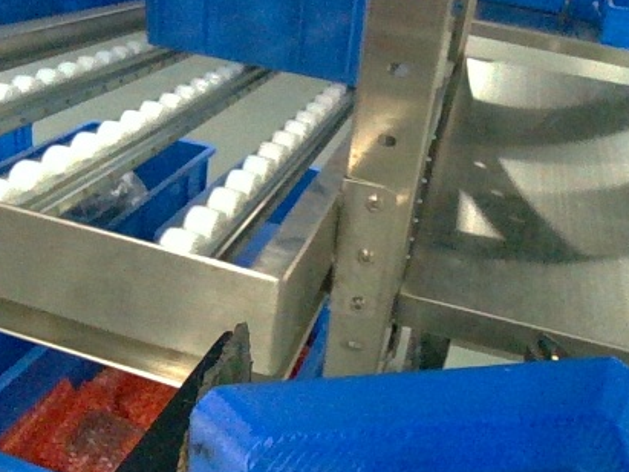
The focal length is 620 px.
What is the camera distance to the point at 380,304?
0.485 metres

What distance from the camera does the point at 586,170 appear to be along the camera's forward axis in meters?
0.735

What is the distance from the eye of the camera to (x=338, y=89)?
0.752 m

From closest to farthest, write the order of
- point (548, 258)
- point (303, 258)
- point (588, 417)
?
point (588, 417)
point (303, 258)
point (548, 258)

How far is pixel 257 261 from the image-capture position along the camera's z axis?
341mm

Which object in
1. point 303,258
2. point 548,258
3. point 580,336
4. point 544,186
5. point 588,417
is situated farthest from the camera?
point 544,186

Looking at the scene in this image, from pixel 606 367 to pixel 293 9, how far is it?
73.8 cm

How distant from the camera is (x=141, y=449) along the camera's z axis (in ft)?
0.246

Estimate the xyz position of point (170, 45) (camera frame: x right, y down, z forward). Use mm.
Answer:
(-191, -254, 821)

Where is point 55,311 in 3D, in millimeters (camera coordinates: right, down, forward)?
(-156, 46, 379)

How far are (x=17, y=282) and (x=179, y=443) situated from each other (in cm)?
34.6

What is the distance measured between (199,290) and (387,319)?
20.1 cm

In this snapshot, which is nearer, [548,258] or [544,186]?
[548,258]

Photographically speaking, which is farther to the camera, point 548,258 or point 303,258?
point 548,258

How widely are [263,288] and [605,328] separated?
32.5 cm

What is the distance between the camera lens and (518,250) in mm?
587

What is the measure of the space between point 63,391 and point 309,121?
50.6 cm

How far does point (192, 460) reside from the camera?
0.064m

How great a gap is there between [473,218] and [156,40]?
0.485 metres

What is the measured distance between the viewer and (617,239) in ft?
2.027

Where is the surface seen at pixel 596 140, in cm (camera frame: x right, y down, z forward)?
(37.5, -12.8, 80.7)

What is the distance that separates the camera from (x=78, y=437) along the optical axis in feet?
2.566

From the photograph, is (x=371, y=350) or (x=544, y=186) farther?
(x=544, y=186)
